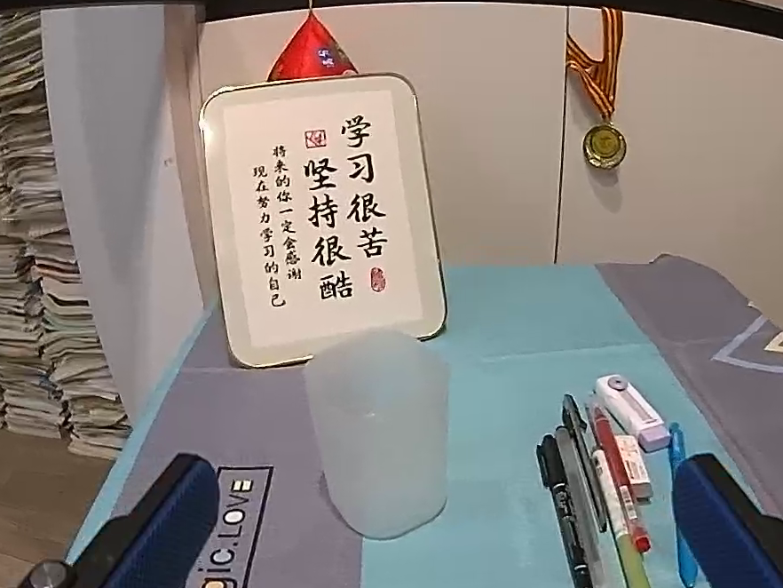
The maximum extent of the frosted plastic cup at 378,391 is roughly 0.11 m.
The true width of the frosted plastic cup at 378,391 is 0.07 m.
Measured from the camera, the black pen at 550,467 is 0.33 m away.
